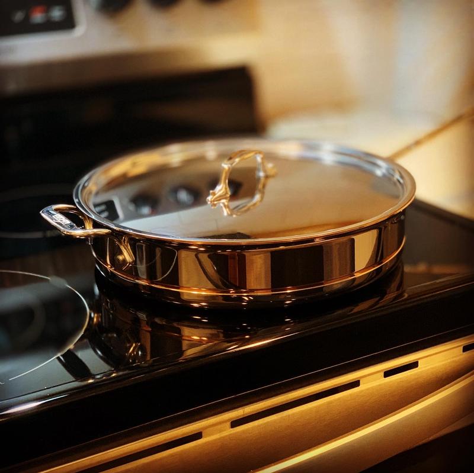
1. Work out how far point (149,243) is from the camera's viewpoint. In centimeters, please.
~78.4 cm.
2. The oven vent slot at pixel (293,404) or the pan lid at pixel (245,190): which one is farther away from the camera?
The pan lid.
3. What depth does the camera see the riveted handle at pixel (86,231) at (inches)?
~31.3 in.
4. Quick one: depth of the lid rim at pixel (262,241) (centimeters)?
~76.5 cm.
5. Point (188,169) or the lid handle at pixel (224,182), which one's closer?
The lid handle at pixel (224,182).
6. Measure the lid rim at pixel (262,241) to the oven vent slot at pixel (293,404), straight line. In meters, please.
~0.148 m.
